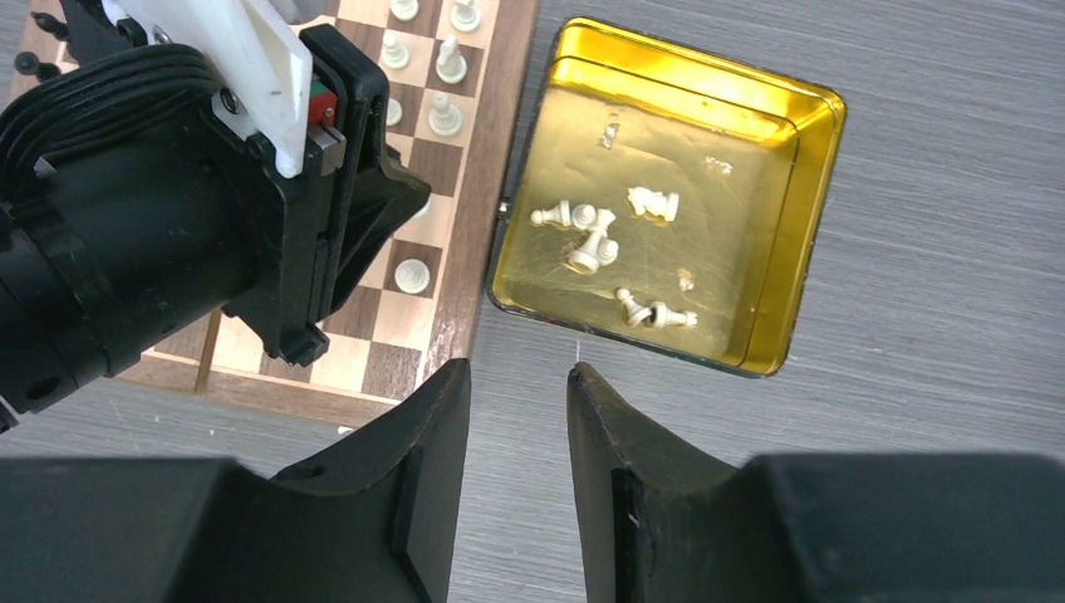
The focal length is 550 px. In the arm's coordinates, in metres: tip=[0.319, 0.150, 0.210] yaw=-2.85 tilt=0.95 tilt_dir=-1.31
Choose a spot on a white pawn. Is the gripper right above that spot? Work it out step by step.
White pawn: at (445, 116)
Spot straight below the gripper: (508, 359)
Gap right in the picture ≈ -0.036 m
Gap up in the picture ≈ 0.137 m
Picture right, in the arm's axes = (cos(yaw), sin(yaw)) = (cos(-2.85), sin(-2.85)) = (-0.958, -0.287)
Picture up, in the arm's axes = (-sin(yaw), cos(yaw)) = (0.287, -0.958)
Move = gap right × picture right + gap up × picture up = -0.036 × (-0.958, -0.287) + 0.137 × (0.287, -0.958) = (0.074, -0.121) m
New position = tip + move = (0.319, 0.150) + (0.074, -0.121) = (0.393, 0.029) m
Length of the move = √(0.074² + (-0.121)²) = 0.142 m
Lined up (within 0.02 m)? 0.142 ≥ 0.02, so no
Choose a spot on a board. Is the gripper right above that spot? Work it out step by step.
Board: at (397, 333)
Spot straight below the gripper: (508, 359)
Gap right in the picture ≈ -0.065 m
Gap up in the picture ≈ 0.015 m
Picture right, in the arm's axes = (cos(yaw), sin(yaw)) = (cos(-2.85), sin(-2.85)) = (-0.958, -0.287)
Picture up, in the arm's axes = (-sin(yaw), cos(yaw)) = (0.287, -0.958)
Move = gap right × picture right + gap up × picture up = -0.065 × (-0.958, -0.287) + 0.015 × (0.287, -0.958) = (0.067, 0.004) m
New position = tip + move = (0.319, 0.150) + (0.067, 0.004) = (0.386, 0.154) m
Length of the move = √(0.067² + 0.004²) = 0.067 m
Lined up (within 0.02 m)? 0.067 ≥ 0.02, so no
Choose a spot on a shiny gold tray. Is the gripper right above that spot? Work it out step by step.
Shiny gold tray: at (667, 119)
Spot straight below the gripper: (508, 359)
Gap right in the picture ≈ 0.103 m
Gap up in the picture ≈ 0.154 m
Picture right, in the arm's axes = (cos(yaw), sin(yaw)) = (cos(-2.85), sin(-2.85)) = (-0.958, -0.287)
Picture up, in the arm's axes = (-sin(yaw), cos(yaw)) = (0.287, -0.958)
Move = gap right × picture right + gap up × picture up = 0.103 × (-0.958, -0.287) + 0.154 × (0.287, -0.958) = (-0.054, -0.177) m
New position = tip + move = (0.319, 0.150) + (-0.054, -0.177) = (0.265, -0.027) m
Length of the move = √((-0.054)² + (-0.177)²) = 0.185 m
Lined up (within 0.02 m)? 0.185 ≥ 0.02, so no
